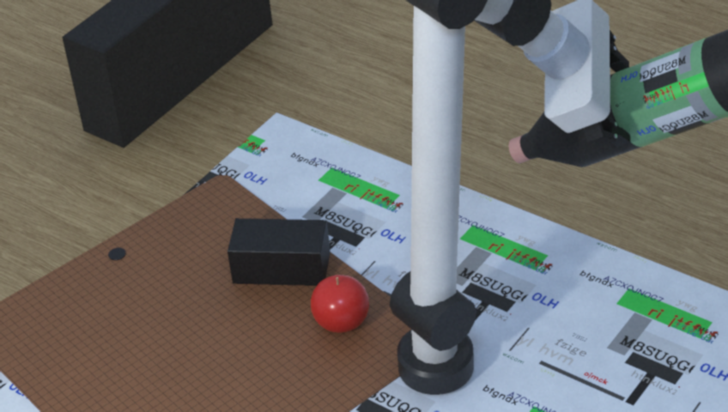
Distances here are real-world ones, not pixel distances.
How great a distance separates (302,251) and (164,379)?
0.726ft

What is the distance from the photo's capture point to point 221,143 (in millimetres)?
3519

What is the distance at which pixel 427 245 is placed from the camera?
1704 mm

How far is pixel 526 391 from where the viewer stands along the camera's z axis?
1822mm

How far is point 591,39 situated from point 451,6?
11.20 inches

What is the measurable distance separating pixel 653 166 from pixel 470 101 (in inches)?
17.29

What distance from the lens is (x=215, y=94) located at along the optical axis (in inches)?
143.77

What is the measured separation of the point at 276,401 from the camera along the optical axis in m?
1.833

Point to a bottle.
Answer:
(644, 105)

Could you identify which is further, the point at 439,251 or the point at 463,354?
the point at 463,354

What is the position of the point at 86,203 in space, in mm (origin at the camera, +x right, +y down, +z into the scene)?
(-575, -4, 3400)

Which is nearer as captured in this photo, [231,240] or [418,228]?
[418,228]

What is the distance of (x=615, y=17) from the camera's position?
3771 mm

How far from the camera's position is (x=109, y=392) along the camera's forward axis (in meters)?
1.860

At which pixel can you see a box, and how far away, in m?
[279,251], 1.937 m

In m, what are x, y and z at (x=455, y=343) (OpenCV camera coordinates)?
(0.100, 0.150, 1.788)

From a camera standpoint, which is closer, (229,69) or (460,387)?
(460,387)

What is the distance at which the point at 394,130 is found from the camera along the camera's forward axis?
138.30 inches

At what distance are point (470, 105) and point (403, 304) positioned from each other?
1.825 metres
